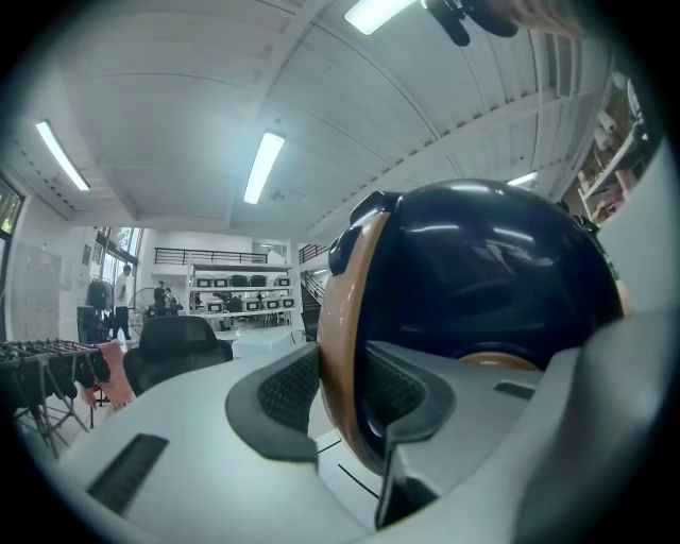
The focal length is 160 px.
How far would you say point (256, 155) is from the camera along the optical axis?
48.68 inches

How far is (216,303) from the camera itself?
88.62 inches

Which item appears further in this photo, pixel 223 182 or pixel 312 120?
pixel 223 182

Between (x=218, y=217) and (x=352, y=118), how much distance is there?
285.6cm

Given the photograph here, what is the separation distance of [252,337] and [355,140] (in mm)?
2904

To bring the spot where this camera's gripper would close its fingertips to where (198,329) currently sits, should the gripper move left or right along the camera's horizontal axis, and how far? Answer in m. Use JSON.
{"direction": "left", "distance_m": 0.635}

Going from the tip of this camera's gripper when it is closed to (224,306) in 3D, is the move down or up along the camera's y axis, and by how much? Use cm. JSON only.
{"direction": "down", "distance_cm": 61.0}

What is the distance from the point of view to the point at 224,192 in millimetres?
2044

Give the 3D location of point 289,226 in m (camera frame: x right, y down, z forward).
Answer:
(-1.141, -0.953, 3.631)

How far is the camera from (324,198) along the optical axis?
8.874 feet

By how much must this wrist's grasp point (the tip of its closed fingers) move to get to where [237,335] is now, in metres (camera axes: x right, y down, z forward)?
(-1.665, 1.072, 2.168)

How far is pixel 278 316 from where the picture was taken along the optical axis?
575.4 centimetres

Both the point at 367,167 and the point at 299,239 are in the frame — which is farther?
the point at 299,239

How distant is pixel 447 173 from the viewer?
83.12 inches

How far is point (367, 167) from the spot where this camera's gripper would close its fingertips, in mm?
2455

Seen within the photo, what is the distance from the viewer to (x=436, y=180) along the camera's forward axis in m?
2.294

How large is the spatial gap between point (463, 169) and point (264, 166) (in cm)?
293.2

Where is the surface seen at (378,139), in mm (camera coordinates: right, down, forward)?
(481, -1507, 1570)

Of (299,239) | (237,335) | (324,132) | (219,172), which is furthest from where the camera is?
(299,239)

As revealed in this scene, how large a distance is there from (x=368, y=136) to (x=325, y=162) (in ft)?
2.072

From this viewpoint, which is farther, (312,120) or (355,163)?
(355,163)

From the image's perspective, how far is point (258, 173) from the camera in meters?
1.472

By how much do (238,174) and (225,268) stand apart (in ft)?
5.298

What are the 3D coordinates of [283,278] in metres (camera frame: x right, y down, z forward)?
(-1.108, 0.237, 3.137)

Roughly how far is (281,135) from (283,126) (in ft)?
1.203

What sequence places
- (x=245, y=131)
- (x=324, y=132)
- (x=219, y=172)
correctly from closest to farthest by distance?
(x=245, y=131) → (x=324, y=132) → (x=219, y=172)

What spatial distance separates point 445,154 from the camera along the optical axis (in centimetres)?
156.3
